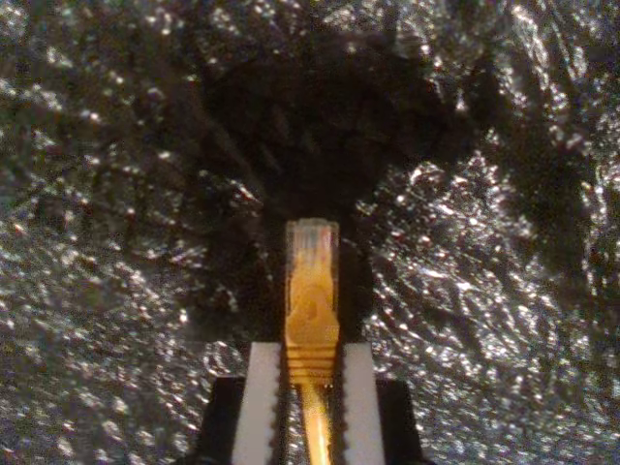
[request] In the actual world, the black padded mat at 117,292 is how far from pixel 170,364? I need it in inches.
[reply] 0.9 in
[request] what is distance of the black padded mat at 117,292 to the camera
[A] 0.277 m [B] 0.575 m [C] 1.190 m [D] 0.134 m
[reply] [D] 0.134 m
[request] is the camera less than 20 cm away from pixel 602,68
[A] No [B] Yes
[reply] [B] Yes
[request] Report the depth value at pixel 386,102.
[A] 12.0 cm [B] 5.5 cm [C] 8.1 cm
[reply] [A] 12.0 cm
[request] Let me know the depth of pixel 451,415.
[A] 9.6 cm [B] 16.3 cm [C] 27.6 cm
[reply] [B] 16.3 cm
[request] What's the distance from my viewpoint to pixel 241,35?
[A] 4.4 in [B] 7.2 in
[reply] [A] 4.4 in
